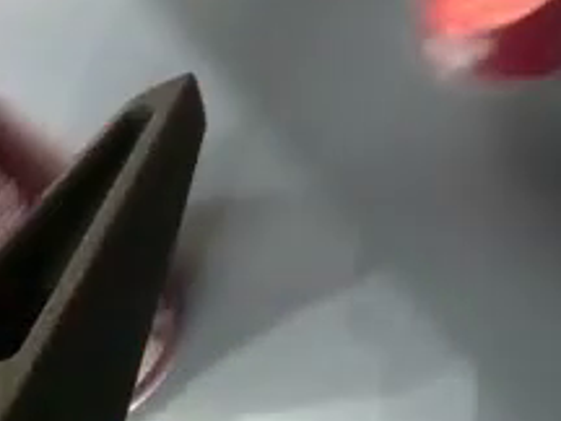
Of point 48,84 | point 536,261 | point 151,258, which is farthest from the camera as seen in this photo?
point 48,84

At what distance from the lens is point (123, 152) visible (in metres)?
0.107

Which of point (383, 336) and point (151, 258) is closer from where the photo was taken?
point (151, 258)

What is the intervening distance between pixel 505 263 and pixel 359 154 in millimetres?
66

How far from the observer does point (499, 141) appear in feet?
0.974

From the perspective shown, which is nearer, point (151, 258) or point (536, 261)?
point (151, 258)

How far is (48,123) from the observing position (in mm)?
339

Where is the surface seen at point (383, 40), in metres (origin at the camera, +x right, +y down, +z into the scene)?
(0.040, -0.065, 0.323)

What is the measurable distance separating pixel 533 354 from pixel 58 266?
0.204 m

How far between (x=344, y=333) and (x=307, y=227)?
0.040 m

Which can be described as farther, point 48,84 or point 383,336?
point 48,84

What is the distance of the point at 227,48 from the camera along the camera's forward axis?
33.7cm

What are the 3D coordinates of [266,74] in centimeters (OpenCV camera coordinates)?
(-0.4, -5.2, 32.9)

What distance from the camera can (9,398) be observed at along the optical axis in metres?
0.078

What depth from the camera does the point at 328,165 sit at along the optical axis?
1.010ft

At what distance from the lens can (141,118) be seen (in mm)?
112

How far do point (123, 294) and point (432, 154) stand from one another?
21.5 centimetres

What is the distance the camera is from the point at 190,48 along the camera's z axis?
1.117 ft

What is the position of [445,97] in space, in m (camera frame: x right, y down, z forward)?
(0.061, -0.042, 0.308)

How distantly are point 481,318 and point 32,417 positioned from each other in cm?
21.2

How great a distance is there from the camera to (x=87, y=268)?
90mm

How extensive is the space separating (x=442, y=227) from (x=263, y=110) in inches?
3.23

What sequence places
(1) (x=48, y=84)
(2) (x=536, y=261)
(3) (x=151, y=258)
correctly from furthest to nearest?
(1) (x=48, y=84) → (2) (x=536, y=261) → (3) (x=151, y=258)
